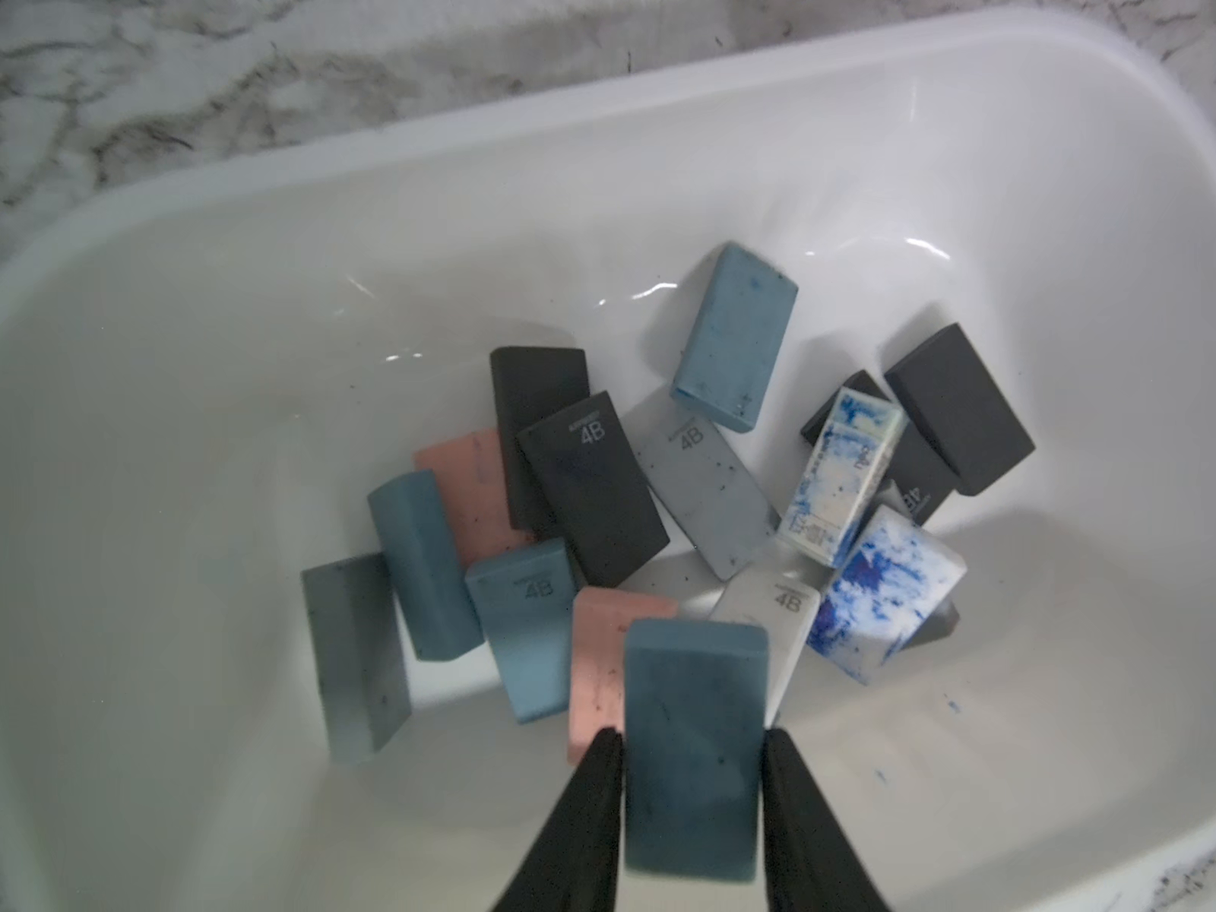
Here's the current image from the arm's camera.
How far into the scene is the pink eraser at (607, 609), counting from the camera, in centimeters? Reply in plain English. The range from the camera to the pink eraser at (607, 609) is 12.2 centimeters.
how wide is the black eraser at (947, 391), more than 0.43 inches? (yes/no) yes
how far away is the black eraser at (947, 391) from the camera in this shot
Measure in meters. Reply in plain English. The camera is separated from the black eraser at (947, 391) by 0.147 meters.
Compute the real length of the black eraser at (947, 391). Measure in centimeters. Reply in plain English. The physical length of the black eraser at (947, 391) comes to roughly 4.3 centimeters.
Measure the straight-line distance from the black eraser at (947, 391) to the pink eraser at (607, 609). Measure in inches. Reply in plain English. The direct distance between the black eraser at (947, 391) and the pink eraser at (607, 609) works out to 4.3 inches.
